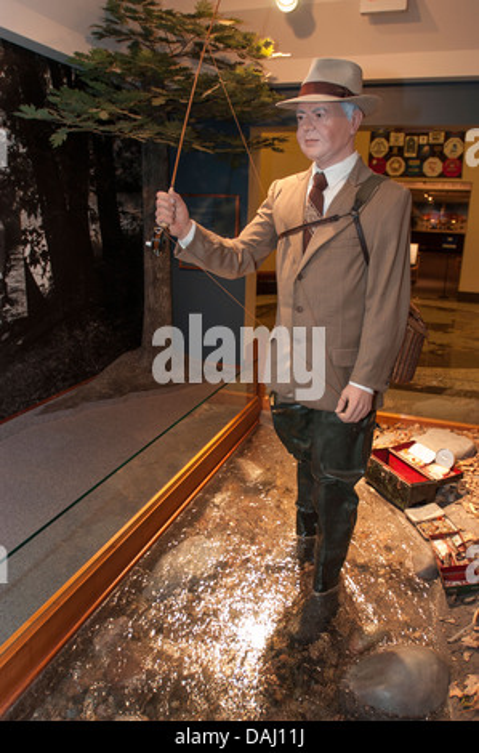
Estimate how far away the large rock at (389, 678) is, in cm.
161.4
